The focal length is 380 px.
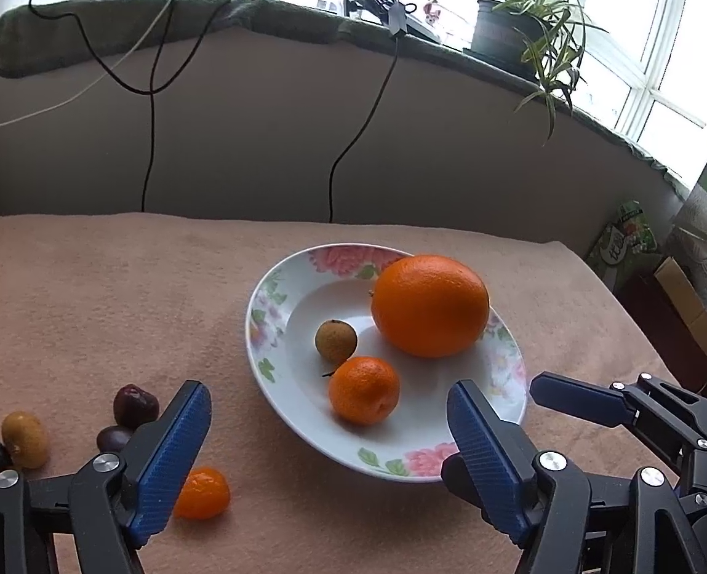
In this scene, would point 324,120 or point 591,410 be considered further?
point 324,120

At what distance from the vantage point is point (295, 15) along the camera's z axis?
330 mm

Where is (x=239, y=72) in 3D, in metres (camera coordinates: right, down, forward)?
(-0.121, -0.234, 0.349)

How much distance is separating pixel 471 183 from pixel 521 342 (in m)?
0.33

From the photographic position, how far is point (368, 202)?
51.3cm

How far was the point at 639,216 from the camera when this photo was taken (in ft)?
2.23

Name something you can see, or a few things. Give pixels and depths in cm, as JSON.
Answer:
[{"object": "brown longan", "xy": [335, 341], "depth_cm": 21.6}, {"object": "green packet", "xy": [626, 244], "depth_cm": 69.4}, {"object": "pinkish cloth", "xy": [274, 552], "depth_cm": 13.5}, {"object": "floral white plate", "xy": [288, 299], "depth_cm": 23.2}, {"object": "small tangerine", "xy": [363, 389], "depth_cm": 18.2}, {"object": "kumquat", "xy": [203, 493], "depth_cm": 13.4}]

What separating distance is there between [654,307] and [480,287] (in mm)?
745

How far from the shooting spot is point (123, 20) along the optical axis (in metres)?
0.27

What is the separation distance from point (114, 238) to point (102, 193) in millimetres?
187

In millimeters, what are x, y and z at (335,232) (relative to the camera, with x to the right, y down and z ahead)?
(-17, -51, 351)

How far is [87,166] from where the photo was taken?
35.2 centimetres

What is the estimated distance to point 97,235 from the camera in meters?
0.25

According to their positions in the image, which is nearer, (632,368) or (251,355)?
(251,355)

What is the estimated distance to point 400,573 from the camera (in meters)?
0.14

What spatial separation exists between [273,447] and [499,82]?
522mm

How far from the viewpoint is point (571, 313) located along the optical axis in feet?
1.18
